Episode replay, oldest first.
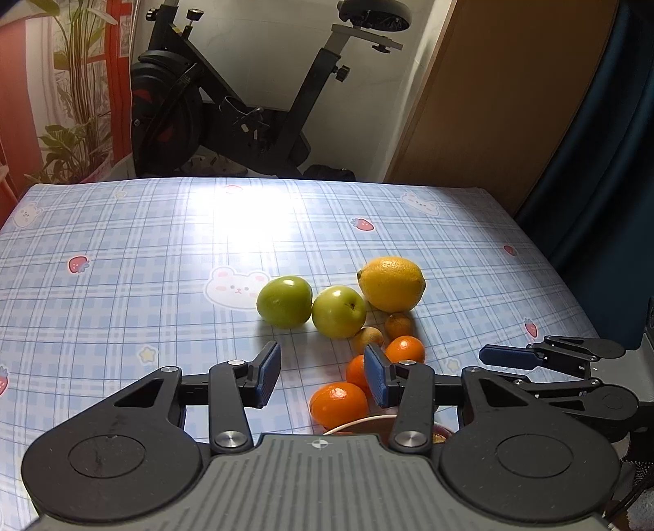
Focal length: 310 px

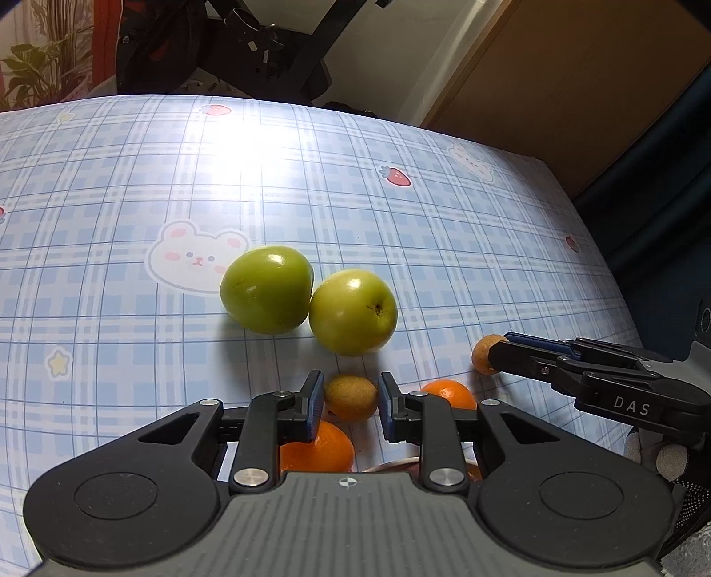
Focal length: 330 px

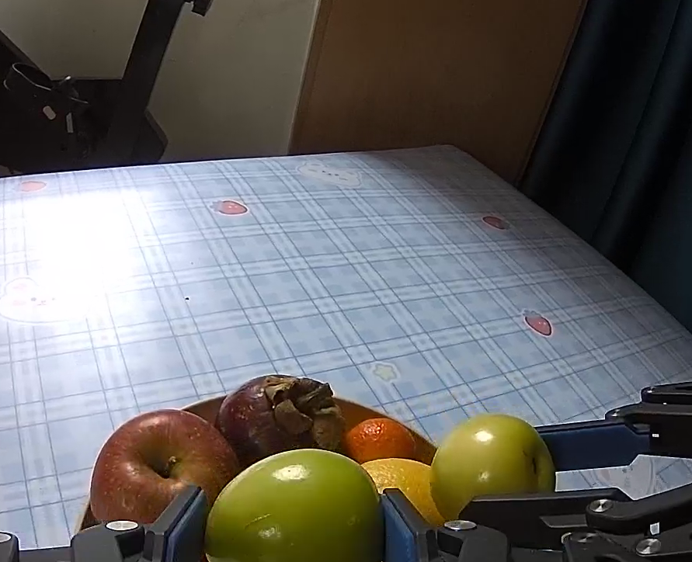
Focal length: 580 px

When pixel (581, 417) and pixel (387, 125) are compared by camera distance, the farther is pixel (387, 125).
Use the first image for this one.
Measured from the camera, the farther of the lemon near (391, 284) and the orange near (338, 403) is the lemon.
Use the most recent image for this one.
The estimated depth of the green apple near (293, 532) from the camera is 121 mm.
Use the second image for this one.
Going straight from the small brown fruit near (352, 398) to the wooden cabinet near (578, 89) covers 545 mm.
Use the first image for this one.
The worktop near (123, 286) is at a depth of 252 mm.
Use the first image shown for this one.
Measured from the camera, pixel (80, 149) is 620 mm away.
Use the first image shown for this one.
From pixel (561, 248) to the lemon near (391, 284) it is 515 mm.
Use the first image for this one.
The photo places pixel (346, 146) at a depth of 1175 mm.
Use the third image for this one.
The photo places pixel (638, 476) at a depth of 338 mm.
